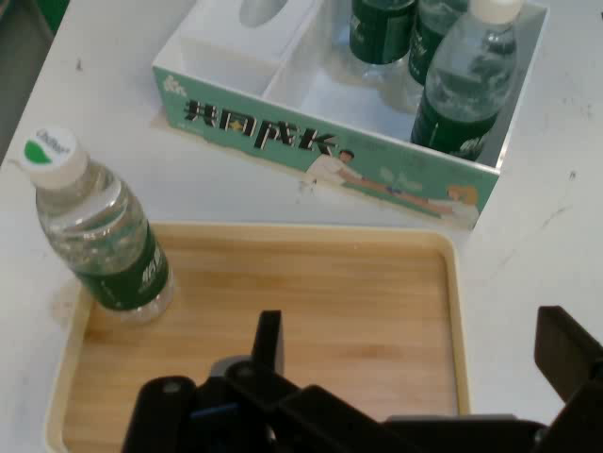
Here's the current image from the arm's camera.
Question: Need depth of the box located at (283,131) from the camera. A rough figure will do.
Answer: Roughly 0.49 m.

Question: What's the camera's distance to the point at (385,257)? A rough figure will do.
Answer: Roughly 0.48 m.

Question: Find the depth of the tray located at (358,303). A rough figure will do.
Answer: Roughly 0.46 m.

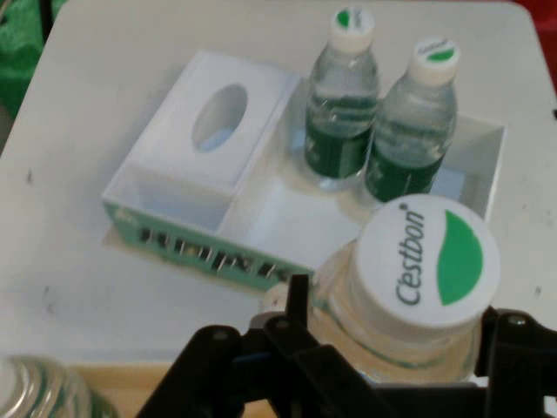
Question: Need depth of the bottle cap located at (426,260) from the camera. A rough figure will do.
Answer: Roughly 0.13 m.

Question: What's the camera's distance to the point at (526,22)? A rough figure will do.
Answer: Roughly 0.66 m.

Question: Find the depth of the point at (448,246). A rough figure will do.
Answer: Roughly 0.13 m.

